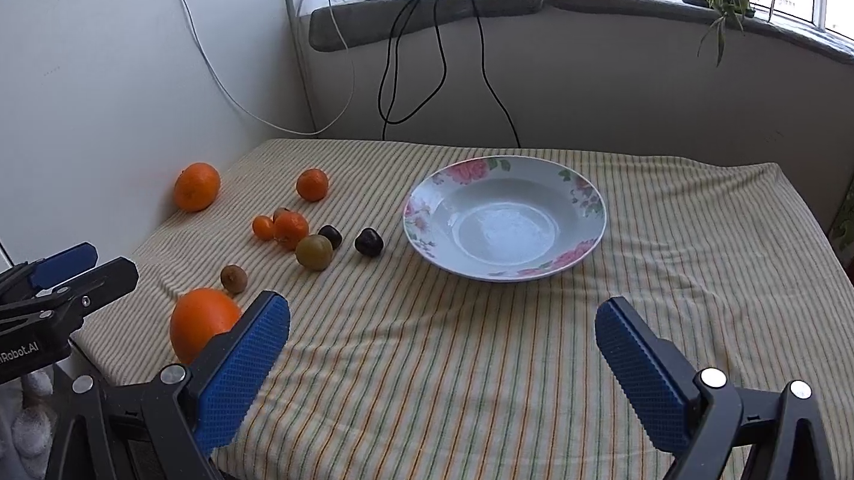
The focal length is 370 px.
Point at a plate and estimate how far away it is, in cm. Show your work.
Position in the image: (509, 217)
Edge pixels: (403, 218), (607, 218)
Size in pixels = 607 − 403 = 204 px
True size ≈ 17.5 cm
Depth = focal length × true size ÷ size in pixels = 370 × 17.5 ÷ 204 = 31.7 cm
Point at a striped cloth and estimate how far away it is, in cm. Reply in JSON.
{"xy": [435, 407], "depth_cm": 20.0}
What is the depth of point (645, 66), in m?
0.479
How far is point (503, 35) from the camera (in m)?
0.523
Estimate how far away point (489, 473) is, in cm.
16.0
